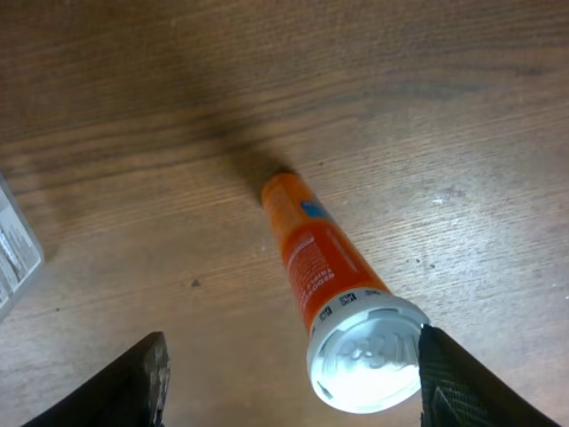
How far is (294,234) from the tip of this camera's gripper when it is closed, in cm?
6.2

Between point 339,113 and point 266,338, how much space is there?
15.6 centimetres

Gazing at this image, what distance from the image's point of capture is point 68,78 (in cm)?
18.7

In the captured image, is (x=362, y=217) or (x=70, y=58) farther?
(x=362, y=217)

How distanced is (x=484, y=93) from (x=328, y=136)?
8.8 cm

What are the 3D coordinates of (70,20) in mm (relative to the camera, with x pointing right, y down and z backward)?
(-101, -91, -177)

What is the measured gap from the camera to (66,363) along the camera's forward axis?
0.836 feet

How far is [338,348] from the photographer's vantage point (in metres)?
0.095

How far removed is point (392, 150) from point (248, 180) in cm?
8.4

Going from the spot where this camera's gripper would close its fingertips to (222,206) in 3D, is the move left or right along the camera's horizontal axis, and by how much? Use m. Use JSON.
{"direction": "left", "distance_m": 0.034}

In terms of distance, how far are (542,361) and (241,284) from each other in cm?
24.3

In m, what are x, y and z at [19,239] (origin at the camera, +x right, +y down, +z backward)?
(-0.139, 0.013, -0.198)

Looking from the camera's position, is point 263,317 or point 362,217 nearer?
point 362,217

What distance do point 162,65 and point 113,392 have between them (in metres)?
0.164

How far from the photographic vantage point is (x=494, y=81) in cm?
20.9

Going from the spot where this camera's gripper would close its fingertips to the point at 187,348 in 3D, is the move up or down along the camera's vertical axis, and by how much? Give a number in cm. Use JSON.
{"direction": "down", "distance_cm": 5.7}

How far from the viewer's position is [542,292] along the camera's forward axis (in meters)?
0.271

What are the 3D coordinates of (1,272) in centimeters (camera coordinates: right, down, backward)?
(-13.4, 2.8, -17.8)

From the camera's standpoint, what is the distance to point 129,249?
22.7 cm

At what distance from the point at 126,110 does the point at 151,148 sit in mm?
23

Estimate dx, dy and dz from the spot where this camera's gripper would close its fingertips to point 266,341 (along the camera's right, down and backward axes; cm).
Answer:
(-1.1, 5.3, -16.8)

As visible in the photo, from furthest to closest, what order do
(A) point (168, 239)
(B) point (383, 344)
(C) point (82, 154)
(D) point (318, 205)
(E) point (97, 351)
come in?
(E) point (97, 351) → (A) point (168, 239) → (C) point (82, 154) → (D) point (318, 205) → (B) point (383, 344)

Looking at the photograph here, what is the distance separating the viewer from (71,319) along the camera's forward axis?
0.793ft

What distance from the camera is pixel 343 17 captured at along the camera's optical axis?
7.44 inches

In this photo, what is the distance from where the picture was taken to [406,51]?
0.198 metres

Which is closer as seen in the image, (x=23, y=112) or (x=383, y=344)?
(x=383, y=344)

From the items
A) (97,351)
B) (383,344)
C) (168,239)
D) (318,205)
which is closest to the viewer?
(383,344)
